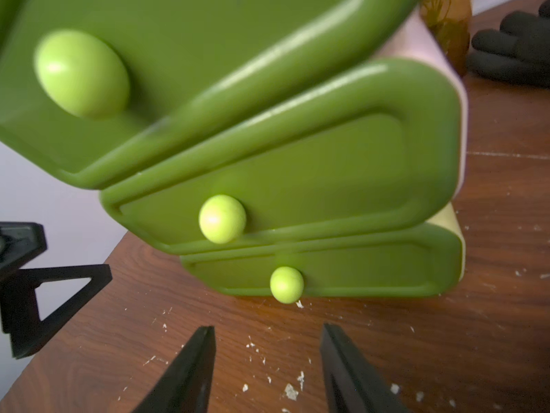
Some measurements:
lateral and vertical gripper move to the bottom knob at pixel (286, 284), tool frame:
Right by 0.019 metres; down by 0.024 metres.
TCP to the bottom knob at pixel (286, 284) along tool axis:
0.055 metres.
